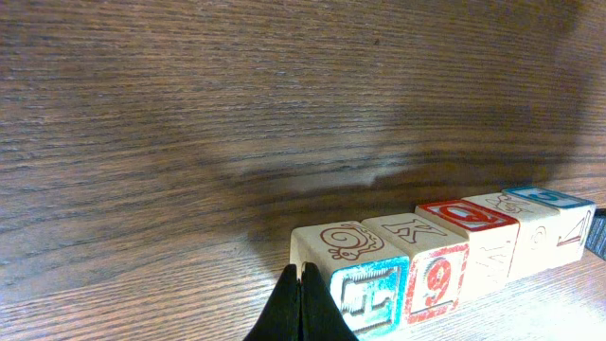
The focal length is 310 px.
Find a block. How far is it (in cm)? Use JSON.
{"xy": [436, 249], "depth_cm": 10.4}
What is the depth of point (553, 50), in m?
0.16
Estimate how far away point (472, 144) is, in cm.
14.8
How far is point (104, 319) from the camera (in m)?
0.10
